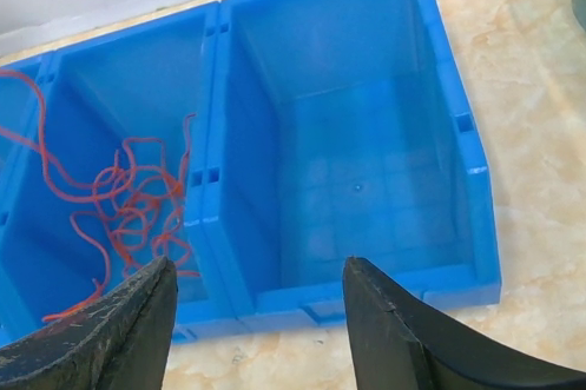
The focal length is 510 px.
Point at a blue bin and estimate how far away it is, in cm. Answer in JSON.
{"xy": [342, 173], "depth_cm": 40.8}
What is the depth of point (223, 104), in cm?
32.9
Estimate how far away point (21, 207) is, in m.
0.347
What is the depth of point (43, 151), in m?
0.380
